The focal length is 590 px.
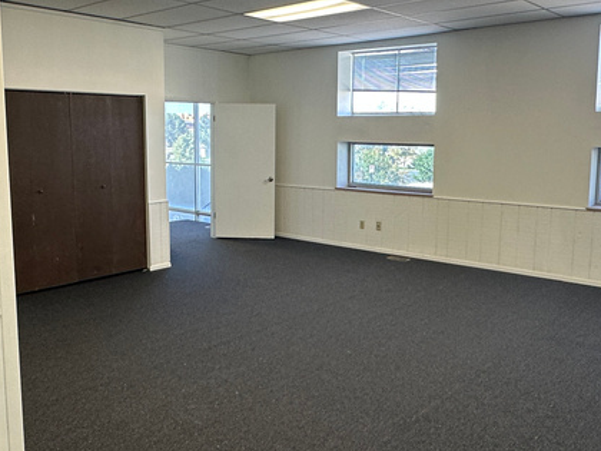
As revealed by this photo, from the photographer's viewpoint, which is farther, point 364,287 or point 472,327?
point 364,287

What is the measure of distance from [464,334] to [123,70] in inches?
164

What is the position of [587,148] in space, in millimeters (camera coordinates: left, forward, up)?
(-2713, 5662, 743)

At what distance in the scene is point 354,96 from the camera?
7538mm

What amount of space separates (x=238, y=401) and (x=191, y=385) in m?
0.36

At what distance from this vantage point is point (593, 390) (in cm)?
350

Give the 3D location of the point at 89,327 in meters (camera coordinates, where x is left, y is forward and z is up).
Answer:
(1.63, 4.54, -0.77)

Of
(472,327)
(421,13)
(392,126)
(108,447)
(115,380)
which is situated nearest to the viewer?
(108,447)

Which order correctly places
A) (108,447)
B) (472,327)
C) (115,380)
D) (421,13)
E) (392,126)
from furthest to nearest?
(392,126) > (421,13) > (472,327) > (115,380) > (108,447)

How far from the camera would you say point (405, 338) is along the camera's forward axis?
4.32 metres

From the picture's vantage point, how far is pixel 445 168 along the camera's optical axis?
21.9ft

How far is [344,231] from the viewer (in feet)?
25.3

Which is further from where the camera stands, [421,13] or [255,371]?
[421,13]

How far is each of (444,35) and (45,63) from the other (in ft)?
13.5

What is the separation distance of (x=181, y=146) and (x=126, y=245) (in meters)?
4.19

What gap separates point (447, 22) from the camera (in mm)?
5864

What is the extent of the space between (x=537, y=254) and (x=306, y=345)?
10.2ft

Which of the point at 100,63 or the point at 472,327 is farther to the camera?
the point at 100,63

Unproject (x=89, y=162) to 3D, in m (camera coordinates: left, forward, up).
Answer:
(2.10, 5.81, 0.63)

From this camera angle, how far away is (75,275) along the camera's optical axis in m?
5.84

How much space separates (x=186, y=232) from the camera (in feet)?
28.6

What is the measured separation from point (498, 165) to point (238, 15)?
10.2 feet

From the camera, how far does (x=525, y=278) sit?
19.9ft
